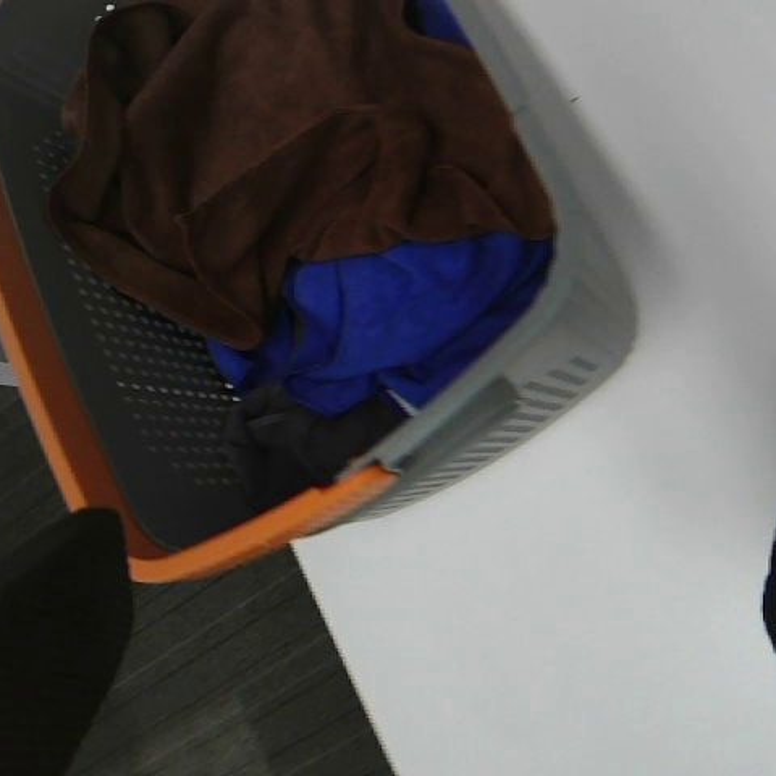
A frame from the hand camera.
Prompt: Forward gap along the gripper's pointing direction between gripper tips and the bright blue cloth seen at <403, 314> (metres)?
Response: 0.309

Prompt: how much left or right till im lined up with the bright blue cloth seen at <403, 314>
Answer in metres. Use signs: + is right.
Response: -0.020

Prompt: How far to the left or right of where the gripper is pointing is the dark cloth seen at <283, 430> (metres)? Use signs: + is right.
Response: -0.091

Prompt: please estimate depth for the dark cloth seen at <283, 430>
Answer in metres.
Response: 0.458

